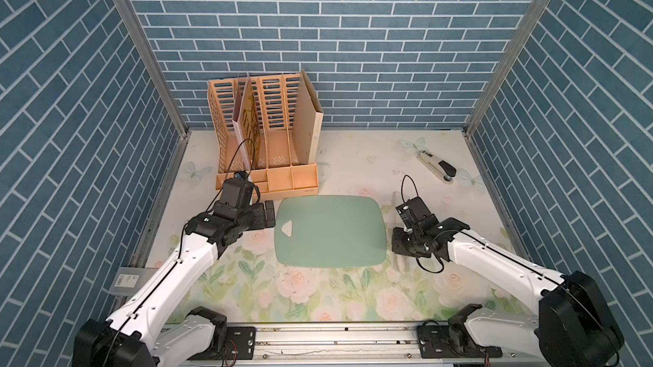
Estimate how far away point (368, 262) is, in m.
0.89
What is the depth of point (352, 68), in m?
1.05
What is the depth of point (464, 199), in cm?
104.0
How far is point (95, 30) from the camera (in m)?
0.78
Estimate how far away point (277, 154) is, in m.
1.15
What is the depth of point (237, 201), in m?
0.62
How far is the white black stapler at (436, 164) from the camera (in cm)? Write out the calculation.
Real size ~ 14.7 cm
Edge pixels: (420, 151), (453, 177)
Size in pixels = sqrt((453 - 420)**2 + (177 - 151)**2) = 42 px
Focal length ~ 300 px
Depth = focal length * real size / size in pixels = 300 * 14.7 / 42 = 105.0 cm
